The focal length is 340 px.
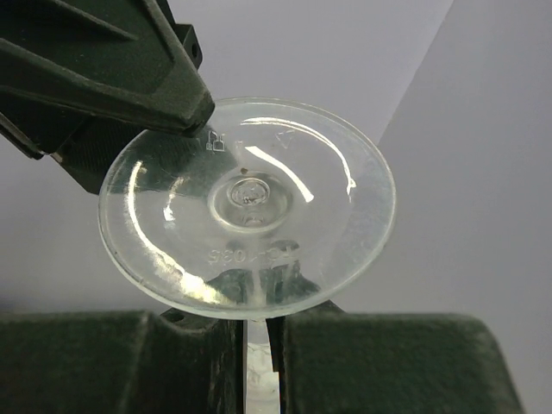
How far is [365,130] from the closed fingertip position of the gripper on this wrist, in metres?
0.644

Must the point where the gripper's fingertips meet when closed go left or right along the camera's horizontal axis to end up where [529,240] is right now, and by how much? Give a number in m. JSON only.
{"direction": "right", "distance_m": 0.368}

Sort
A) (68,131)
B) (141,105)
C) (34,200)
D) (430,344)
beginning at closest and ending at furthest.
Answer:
(430,344), (141,105), (68,131), (34,200)

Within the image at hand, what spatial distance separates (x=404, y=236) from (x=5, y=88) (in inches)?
26.45

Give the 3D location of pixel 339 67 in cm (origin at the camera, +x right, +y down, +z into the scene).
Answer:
(11.5, -26.3, 63.2)

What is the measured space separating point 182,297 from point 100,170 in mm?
92

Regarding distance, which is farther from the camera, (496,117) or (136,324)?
(496,117)

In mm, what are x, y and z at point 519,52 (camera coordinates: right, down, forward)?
(380, -246, 527)

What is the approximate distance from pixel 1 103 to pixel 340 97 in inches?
24.33

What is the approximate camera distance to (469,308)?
541 millimetres

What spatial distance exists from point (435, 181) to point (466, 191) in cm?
6.6

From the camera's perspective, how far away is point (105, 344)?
0.105ft

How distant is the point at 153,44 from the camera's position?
0.094m

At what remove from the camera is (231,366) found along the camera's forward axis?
0.179 feet

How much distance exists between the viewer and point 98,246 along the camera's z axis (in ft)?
2.132

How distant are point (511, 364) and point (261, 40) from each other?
2.038ft

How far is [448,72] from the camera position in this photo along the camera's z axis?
0.635 m

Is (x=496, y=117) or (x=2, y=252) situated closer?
(x=496, y=117)

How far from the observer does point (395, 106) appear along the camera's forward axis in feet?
2.380

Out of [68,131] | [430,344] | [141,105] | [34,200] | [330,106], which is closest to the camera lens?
[430,344]

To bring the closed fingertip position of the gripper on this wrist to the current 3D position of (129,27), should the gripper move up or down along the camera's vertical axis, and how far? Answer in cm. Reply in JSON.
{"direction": "up", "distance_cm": 7.0}

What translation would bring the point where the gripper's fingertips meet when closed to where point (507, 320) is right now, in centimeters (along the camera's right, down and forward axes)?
(34.3, 14.5, 34.2)

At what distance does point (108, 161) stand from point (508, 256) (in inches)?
22.05

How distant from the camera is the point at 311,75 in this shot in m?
0.621

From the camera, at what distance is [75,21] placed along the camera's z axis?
9.4cm

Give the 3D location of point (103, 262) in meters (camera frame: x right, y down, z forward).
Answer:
(-0.348, 0.108, 0.672)

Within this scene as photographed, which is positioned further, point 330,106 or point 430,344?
point 330,106
